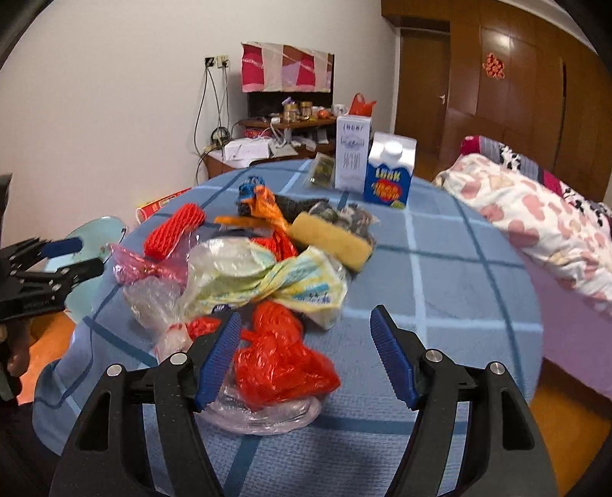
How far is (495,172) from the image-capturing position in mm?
886

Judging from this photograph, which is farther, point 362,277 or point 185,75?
point 185,75

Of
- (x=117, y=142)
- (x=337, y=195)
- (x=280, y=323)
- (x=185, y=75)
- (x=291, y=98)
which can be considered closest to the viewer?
(x=280, y=323)

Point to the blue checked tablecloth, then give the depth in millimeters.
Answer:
[441,276], 238 millimeters

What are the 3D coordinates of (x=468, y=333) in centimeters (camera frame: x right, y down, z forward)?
(15.2, 7.9, 17.3)

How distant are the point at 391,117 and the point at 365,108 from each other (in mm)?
2194

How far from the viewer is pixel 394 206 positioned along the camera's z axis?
14.37 inches

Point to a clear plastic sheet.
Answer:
(265, 416)

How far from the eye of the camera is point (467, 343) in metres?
0.165

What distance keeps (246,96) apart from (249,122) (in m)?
0.231

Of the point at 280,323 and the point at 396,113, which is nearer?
the point at 280,323

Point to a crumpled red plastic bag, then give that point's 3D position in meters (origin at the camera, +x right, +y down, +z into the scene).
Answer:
(279, 356), at (-0.016, 0.063, 0.128)

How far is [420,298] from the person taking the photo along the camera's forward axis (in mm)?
216

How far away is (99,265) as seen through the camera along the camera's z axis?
0.536 ft

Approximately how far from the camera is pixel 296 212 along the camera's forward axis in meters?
0.292

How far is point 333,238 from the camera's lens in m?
0.226

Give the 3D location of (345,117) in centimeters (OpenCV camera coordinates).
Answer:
(6.4, -21.2, 34.0)

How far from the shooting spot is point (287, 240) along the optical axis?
0.790 feet

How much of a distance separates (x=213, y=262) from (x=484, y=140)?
171.7 cm

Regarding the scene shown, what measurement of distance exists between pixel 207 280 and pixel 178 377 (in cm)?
10.8
